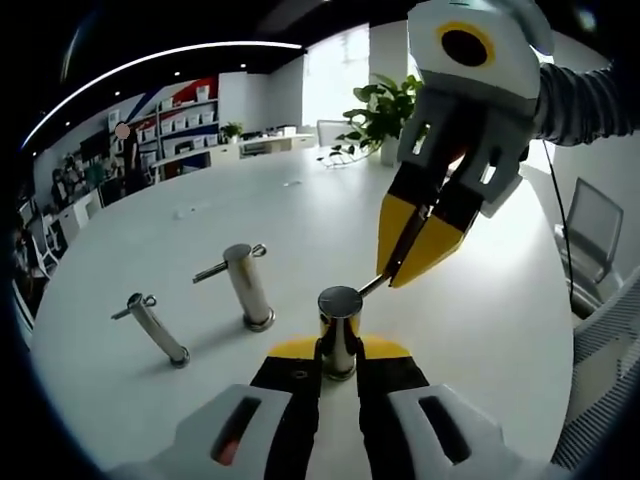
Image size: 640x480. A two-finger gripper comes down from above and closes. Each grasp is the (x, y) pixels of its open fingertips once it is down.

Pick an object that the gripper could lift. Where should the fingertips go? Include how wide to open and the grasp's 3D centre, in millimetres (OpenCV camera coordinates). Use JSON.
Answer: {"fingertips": [[192, 304], [285, 279]], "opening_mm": 71, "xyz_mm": [-66, 32, 131]}

